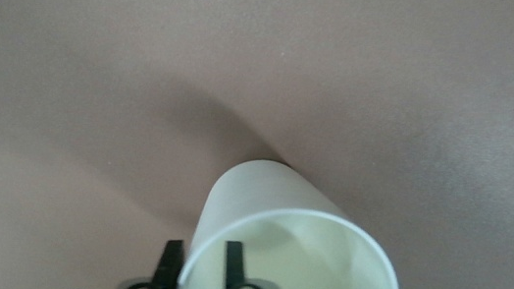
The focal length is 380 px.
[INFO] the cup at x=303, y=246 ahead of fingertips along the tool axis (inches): 1.5
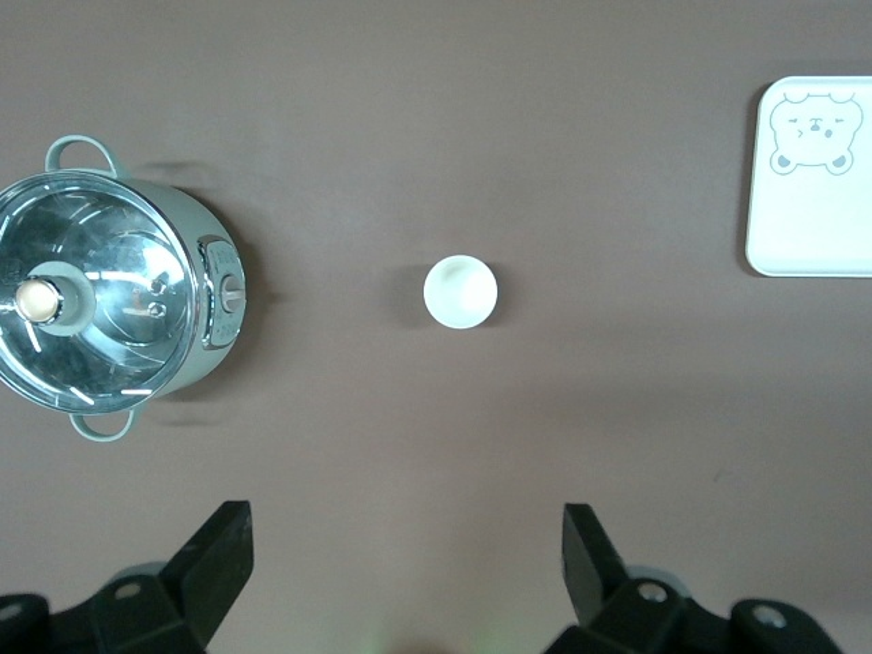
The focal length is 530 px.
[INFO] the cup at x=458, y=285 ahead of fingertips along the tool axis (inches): 16.2
